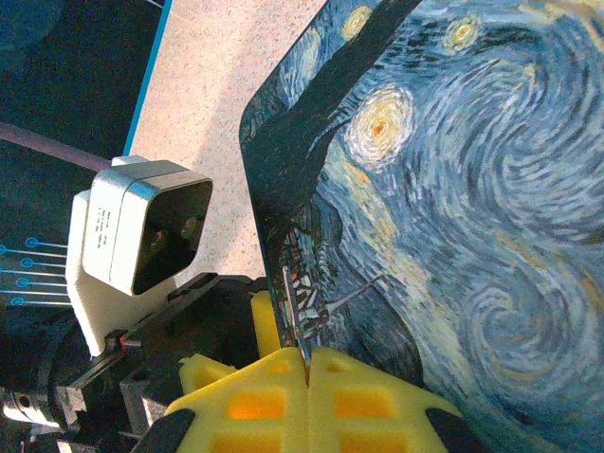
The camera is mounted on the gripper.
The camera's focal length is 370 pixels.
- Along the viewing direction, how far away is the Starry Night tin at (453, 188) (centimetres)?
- about 8.3 centimetres
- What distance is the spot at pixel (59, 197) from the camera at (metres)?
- about 0.609 metres
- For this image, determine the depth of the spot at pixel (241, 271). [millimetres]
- about 278 millimetres
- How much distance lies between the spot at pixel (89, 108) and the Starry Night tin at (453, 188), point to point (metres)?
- about 0.658 metres
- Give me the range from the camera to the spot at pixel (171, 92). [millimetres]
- about 471 millimetres
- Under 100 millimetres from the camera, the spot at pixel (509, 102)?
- yes
